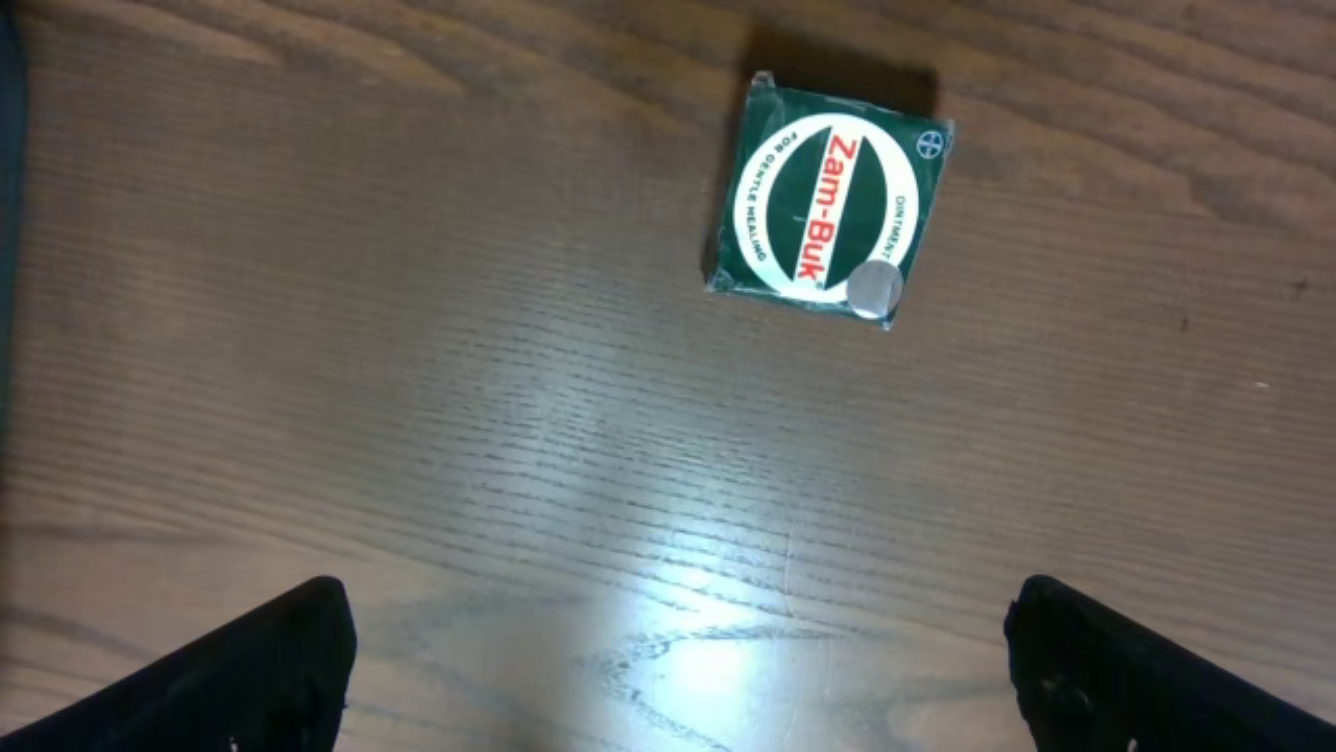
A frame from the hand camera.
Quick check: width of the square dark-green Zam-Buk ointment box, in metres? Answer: 0.059
